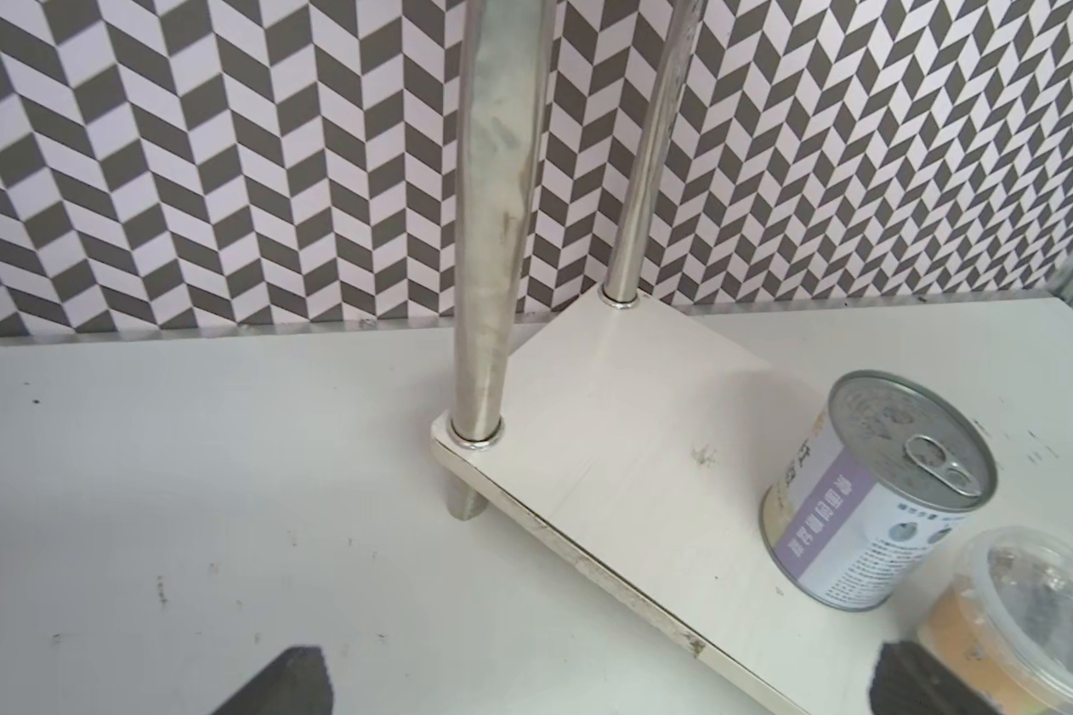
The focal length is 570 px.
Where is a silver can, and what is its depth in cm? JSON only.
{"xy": [875, 494], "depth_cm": 24.7}
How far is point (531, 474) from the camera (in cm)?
29.4
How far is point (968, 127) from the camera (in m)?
0.529
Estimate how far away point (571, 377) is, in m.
0.349
